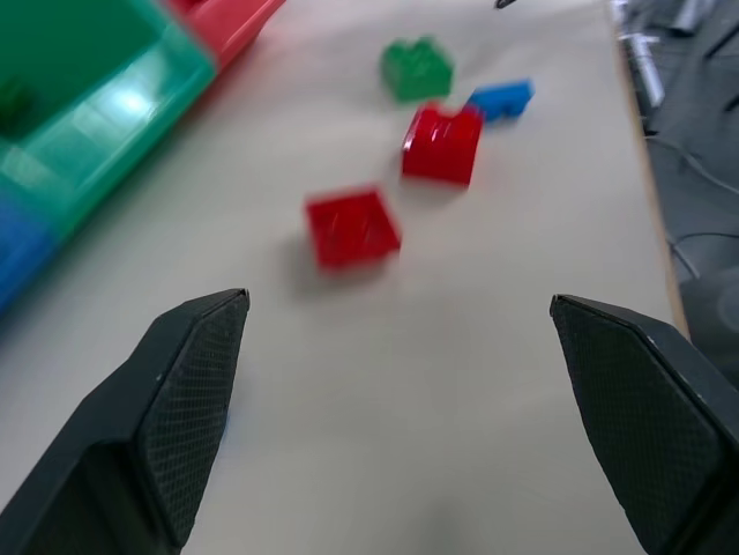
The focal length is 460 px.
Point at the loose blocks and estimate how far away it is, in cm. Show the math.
Location: (352, 228)
Opposite edges: (309, 238), (394, 221)
Apparent span = sqrt((394 - 309)^2 + (238 - 221)^2) = 87 px
Actual span: about 3.3 cm
Depth = focal length * actual span / apparent span = 460 * 3.3 / 87 = 17.4 cm
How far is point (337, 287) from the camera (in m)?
0.173
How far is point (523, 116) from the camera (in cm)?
24.8
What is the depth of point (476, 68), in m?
0.284
